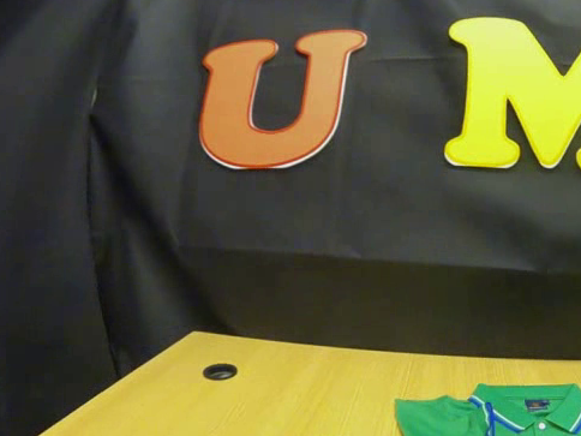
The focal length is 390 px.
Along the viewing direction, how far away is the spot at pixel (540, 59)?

455mm or so.

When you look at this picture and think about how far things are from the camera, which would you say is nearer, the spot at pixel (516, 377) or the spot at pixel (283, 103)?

The spot at pixel (516, 377).

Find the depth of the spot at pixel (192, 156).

That's 692mm.

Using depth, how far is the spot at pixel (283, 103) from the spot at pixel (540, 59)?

My estimate is 415mm.

